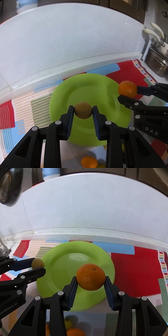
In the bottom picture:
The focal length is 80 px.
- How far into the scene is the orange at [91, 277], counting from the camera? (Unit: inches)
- 3.9 inches
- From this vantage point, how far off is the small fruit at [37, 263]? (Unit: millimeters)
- 130 millimeters
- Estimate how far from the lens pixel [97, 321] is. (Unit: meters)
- 0.125 meters
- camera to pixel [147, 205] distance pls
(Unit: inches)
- 5.9 inches
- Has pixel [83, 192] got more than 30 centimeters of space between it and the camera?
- No
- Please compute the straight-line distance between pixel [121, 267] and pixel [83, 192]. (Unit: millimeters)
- 242 millimeters
